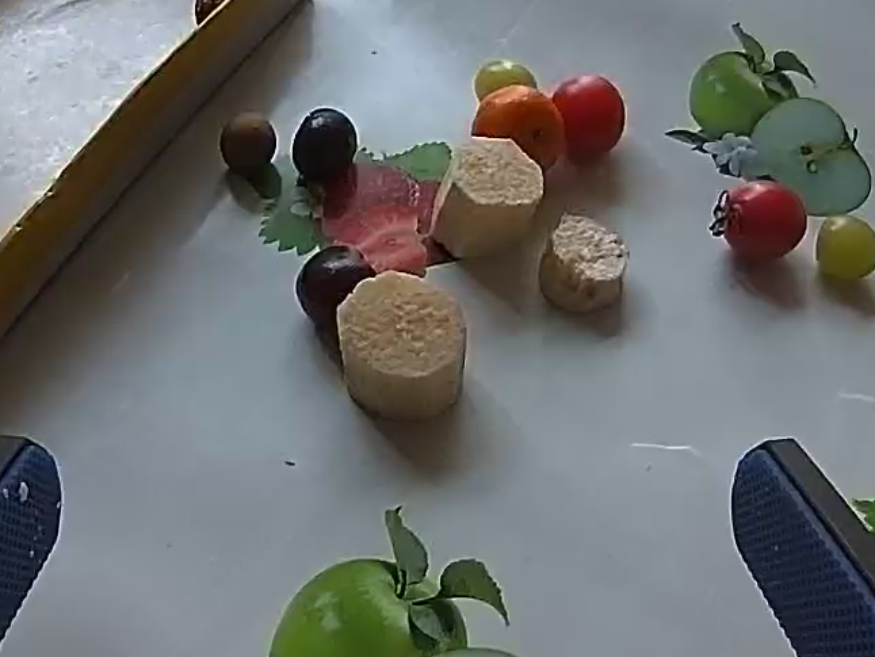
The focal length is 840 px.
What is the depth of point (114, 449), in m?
0.24
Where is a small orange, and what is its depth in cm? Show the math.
Position in the image: (523, 114)
Endpoints: (482, 100), (564, 139)
Apparent size = sqrt((564 - 482)^2 + (139 - 100)^2) = 91 px
Actual size: about 3.4 cm
Distance = focal length * actual size / apparent size = 840 * 3.4 / 91 = 31.4 cm
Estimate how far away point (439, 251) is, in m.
0.30
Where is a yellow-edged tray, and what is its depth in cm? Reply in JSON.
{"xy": [19, 53], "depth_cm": 36.8}
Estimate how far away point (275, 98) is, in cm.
35.1
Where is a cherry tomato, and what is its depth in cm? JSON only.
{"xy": [591, 109], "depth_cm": 31.5}
